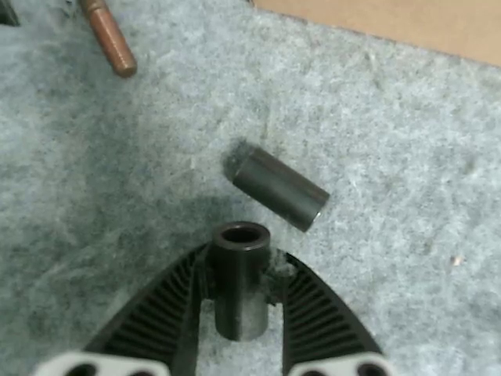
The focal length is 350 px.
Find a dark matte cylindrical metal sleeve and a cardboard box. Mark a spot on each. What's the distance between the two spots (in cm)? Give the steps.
Dark matte cylindrical metal sleeve: pixel (270, 182), depth ≈ 12.5 cm
Cardboard box: pixel (463, 27), depth ≈ 14.4 cm
Offset in the image plane ≈ 10.1 cm
Depth offset = 14.4 - 12.5 = 1.9 cm
Straight-line distance = √(offset in the image plane² + depth offset²) = √(10.1² + 1.9²) = 10.3 cm
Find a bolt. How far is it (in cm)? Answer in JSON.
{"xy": [112, 41], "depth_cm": 14.4}
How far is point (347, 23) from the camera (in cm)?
15.6
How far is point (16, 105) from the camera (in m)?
0.140
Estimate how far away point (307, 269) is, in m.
0.108
